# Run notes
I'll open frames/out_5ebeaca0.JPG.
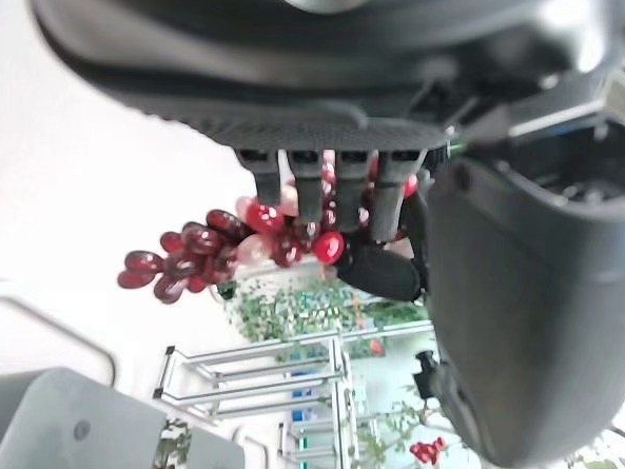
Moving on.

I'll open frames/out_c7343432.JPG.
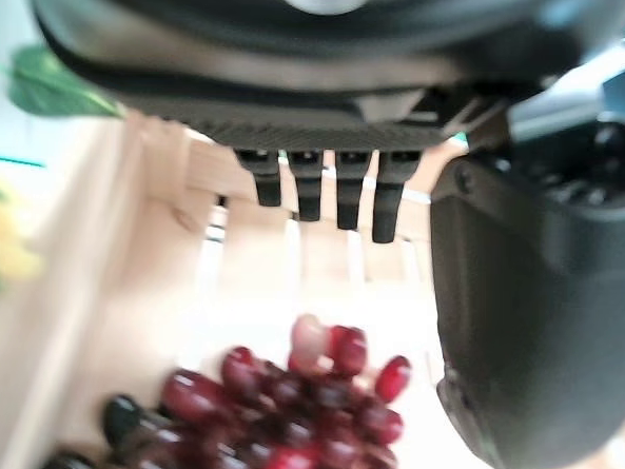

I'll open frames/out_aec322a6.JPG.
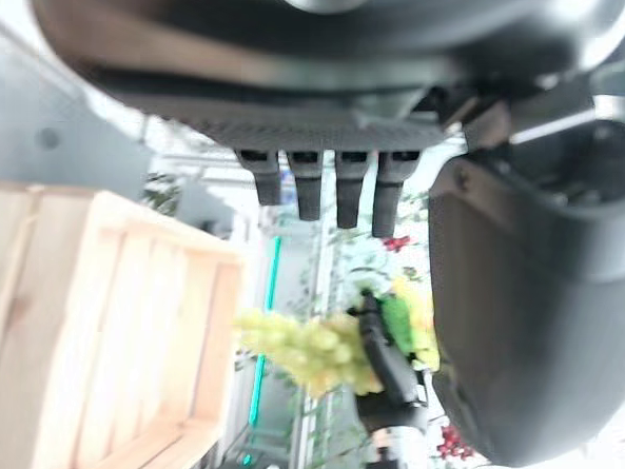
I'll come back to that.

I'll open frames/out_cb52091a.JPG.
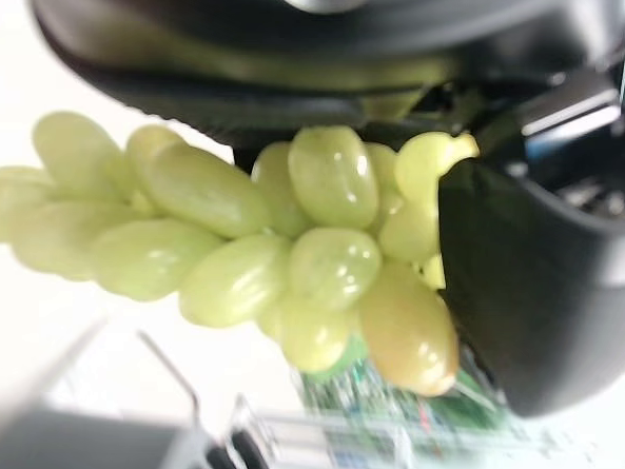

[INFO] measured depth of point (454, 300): 67 millimetres
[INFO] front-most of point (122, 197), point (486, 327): Point (486, 327)
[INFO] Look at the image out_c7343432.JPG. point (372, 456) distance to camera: 160 millimetres
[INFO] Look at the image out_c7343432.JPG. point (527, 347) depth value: 75 millimetres
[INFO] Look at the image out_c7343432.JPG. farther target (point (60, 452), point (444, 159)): Point (444, 159)
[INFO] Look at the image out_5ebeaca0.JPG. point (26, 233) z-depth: 852 millimetres
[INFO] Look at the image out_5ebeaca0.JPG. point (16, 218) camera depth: 836 millimetres
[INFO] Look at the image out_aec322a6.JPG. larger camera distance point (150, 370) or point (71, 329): Point (150, 370)
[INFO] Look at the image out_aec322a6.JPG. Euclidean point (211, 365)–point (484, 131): 661 millimetres
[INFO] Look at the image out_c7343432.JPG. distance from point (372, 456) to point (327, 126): 169 millimetres
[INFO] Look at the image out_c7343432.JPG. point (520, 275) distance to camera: 69 millimetres
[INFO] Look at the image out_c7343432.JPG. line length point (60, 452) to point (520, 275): 201 millimetres
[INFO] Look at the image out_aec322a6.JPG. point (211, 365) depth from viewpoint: 619 millimetres
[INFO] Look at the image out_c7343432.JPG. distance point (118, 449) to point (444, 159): 258 millimetres
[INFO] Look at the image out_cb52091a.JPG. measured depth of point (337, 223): 80 millimetres
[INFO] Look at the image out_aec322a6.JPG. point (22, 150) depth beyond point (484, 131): 295 millimetres
